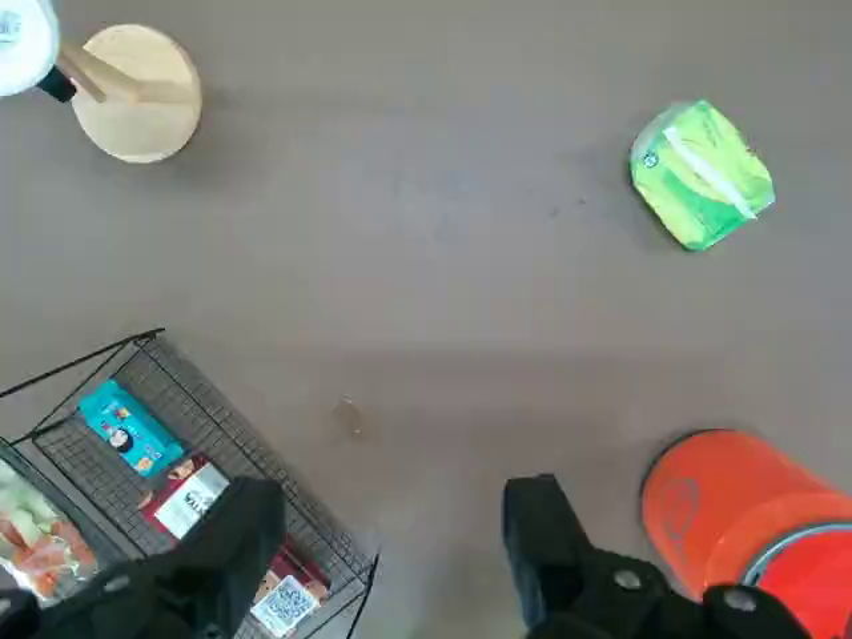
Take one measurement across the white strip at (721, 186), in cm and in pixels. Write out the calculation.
True span ≈ 12.8 cm
Endpoints: (664, 130), (754, 217)
Span in pixels = √((754 − 664)² + (217 − 130)²) = 125 px
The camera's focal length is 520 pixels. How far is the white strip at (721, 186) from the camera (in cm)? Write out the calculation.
Distance = focal length × true span / span in pixels = 520 × 12.8 / 125 = 53.2 cm
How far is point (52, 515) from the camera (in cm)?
57.5
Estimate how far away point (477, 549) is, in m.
0.652
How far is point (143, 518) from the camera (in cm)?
64.8
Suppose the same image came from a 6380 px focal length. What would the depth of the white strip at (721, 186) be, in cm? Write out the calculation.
Distance = focal length × true span / span in pixels = 6380 × 12.8 / 125 = 653.3 cm
